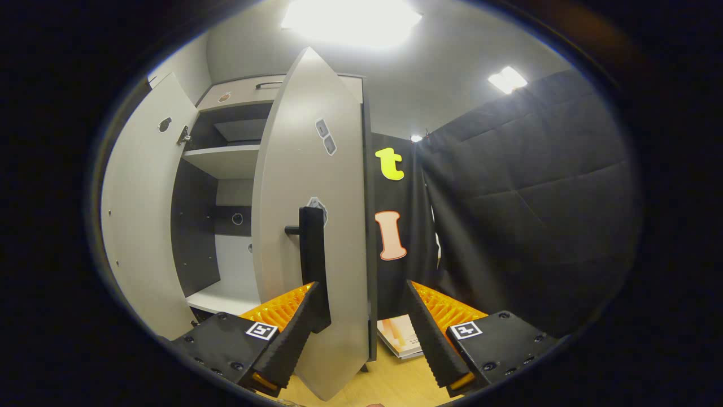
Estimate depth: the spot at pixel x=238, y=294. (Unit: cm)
about 41.3cm
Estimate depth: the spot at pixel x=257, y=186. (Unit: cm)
about 14.8cm
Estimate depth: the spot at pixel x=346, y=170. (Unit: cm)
about 31.1cm
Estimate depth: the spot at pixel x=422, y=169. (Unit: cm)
about 120.0cm
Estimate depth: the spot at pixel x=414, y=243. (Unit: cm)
about 102.1cm
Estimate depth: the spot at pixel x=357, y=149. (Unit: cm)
about 36.1cm
